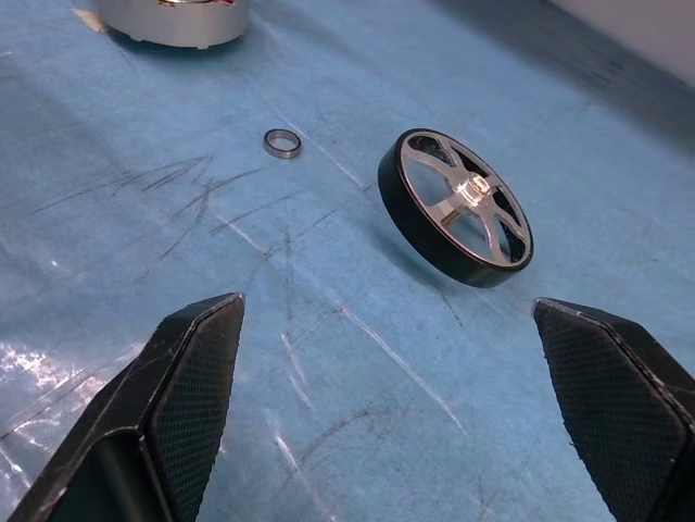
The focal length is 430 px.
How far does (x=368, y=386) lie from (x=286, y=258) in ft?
0.212

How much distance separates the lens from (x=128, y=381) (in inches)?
2.61

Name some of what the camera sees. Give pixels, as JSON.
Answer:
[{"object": "small ring", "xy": [282, 141]}]

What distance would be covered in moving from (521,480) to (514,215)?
0.407 feet

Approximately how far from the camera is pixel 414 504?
0.142 m

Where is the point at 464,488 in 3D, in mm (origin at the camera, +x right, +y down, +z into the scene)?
(43, 78, 149)

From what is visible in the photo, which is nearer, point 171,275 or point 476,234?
point 171,275

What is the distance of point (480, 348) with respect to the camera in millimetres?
185

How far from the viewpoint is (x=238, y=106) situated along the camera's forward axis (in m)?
0.241

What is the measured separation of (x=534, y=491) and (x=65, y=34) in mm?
323

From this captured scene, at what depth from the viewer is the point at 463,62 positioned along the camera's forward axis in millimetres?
347

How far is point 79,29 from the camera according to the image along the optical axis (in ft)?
0.810

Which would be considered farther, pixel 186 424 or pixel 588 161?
pixel 588 161

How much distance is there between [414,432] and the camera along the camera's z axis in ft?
0.512

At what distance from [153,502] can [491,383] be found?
145 mm

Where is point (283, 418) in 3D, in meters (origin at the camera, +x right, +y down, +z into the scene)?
(-0.020, 0.053, 0.148)

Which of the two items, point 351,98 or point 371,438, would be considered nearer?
point 371,438

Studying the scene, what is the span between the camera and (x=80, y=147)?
195 mm
